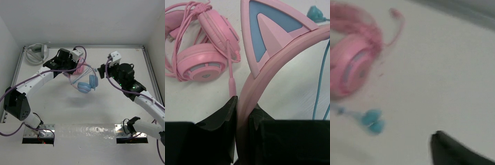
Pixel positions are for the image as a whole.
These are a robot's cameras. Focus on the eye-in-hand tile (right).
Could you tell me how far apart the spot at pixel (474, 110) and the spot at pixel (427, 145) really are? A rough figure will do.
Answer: The estimated distance from the spot at pixel (427, 145) to the spot at pixel (474, 110) is 11 cm.
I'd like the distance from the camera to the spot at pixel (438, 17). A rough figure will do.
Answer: In this image, the depth of the spot at pixel (438, 17) is roughly 60 cm.
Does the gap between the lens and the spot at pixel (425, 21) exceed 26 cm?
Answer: yep
